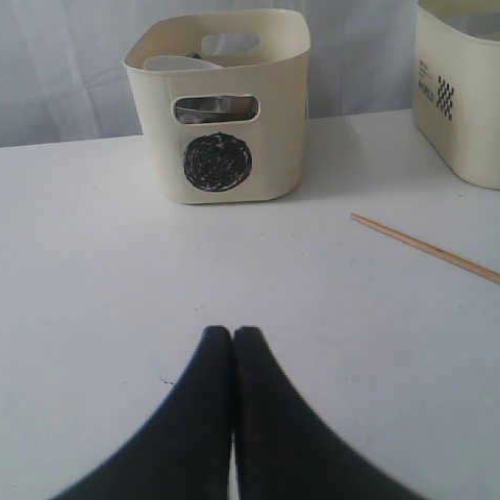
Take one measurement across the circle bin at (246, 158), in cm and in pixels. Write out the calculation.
True size: about 15.7 cm
Opposite edges: (137, 112), (305, 102)
Size in pixels = sqrt((305 - 137)^2 + (112 - 102)^2) = 168 px
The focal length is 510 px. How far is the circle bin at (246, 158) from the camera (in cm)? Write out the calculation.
Distance from the camera = focal length * true size / size in pixels = 510 * 15.7 / 168 = 47.7 cm
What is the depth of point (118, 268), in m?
0.45
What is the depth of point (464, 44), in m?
0.46
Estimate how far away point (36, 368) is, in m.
0.36
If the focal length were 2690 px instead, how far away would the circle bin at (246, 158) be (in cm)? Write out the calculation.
Distance from the camera = focal length * true size / size in pixels = 2690 * 15.7 / 168 = 251.4 cm
